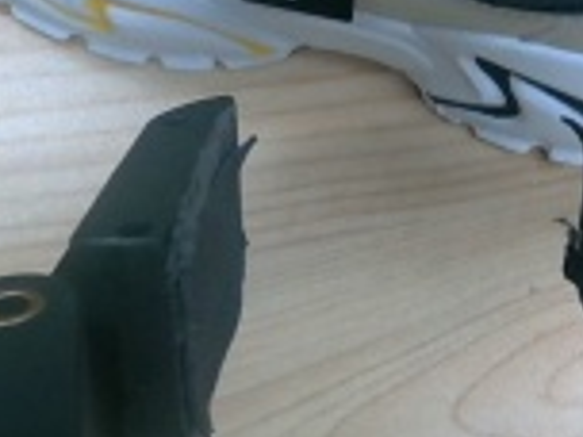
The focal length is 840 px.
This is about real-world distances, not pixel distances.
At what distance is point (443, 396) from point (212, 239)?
10.4cm

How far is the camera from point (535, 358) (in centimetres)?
18.3

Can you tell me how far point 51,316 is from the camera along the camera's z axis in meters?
0.076

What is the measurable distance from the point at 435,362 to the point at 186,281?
0.112m

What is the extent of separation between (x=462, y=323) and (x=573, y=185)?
0.043 meters

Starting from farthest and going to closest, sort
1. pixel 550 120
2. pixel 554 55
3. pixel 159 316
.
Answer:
pixel 550 120 → pixel 554 55 → pixel 159 316

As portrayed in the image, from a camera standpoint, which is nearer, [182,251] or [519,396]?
[182,251]

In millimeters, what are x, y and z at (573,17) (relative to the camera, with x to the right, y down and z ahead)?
(51, -36, 146)

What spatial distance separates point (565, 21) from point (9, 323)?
113mm

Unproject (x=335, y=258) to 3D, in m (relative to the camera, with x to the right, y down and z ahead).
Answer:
(0.010, 0.009, 0.187)

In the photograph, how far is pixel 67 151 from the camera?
0.189m

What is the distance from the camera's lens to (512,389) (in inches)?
7.15

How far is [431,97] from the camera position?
186 millimetres

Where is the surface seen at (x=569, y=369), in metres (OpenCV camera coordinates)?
(0.062, 0.034, 0.183)

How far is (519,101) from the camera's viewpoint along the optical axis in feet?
0.569

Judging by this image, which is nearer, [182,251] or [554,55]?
[182,251]

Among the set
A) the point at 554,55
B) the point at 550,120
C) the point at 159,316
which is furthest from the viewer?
the point at 550,120

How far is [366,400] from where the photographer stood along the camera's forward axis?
180 mm

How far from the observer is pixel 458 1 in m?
0.149

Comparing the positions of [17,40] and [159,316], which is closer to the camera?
[159,316]

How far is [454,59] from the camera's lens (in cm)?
16.8

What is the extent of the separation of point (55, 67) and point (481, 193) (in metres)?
0.102
